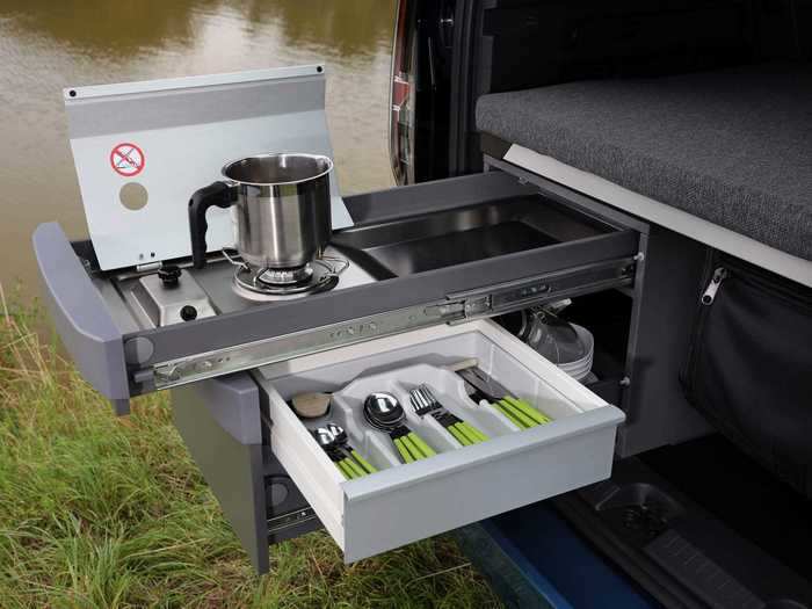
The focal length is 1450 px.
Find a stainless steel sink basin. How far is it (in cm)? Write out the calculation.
Pixel: (462, 234)
Edge pixels: (339, 248), (610, 227)
Size in pixels = √((610 − 339)² + (248 − 227)²) = 272 px
True size ≈ 41.8 cm
Distance = focal length × true size / size in pixels = 1450 × 41.8 / 272 = 222.8 cm
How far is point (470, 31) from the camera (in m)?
2.297
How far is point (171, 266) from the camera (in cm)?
202.1
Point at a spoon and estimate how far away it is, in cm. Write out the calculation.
Pixel: (394, 426)
Edge pixels: (369, 394), (423, 458)
Size in pixels = √((423 − 369)² + (458 − 394)²) = 84 px
True size ≈ 11.3 cm
Distance = focal length × true size / size in pixels = 1450 × 11.3 / 84 = 195.1 cm
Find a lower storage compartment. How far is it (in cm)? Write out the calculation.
Pixel: (441, 454)
Edge pixels: (270, 443), (622, 419)
Size in pixels = √((622 − 270)² + (443 − 419)²) = 353 px
True size ≈ 44.8 cm
Distance = focal length × true size / size in pixels = 1450 × 44.8 / 353 = 184.0 cm
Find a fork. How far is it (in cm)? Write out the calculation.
Pixel: (444, 417)
Edge pixels: (410, 391), (479, 442)
Size in pixels = √((479 − 410)² + (442 − 391)²) = 86 px
True size ≈ 11.7 cm
Distance = focal length × true size / size in pixels = 1450 × 11.7 / 86 = 197.3 cm
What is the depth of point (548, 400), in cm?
194.9
